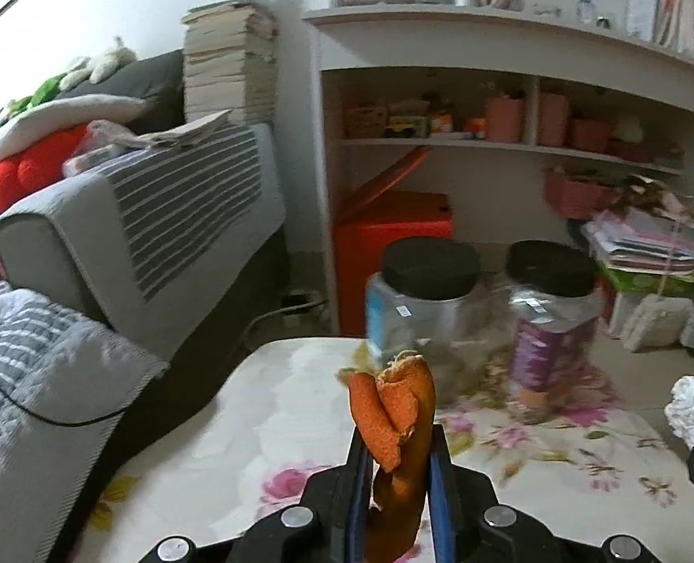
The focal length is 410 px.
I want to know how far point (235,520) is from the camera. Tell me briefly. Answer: 11.8 inches from the camera.
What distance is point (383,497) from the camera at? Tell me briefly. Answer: I'd estimate 3.6 inches.
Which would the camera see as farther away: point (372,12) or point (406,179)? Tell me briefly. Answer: Point (406,179) is farther.
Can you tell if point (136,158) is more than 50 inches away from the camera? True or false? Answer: false
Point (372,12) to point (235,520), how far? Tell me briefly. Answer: Straight line: 29.5 inches.
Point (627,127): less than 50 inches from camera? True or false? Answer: true
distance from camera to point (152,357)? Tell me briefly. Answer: Its depth is about 17.6 inches.
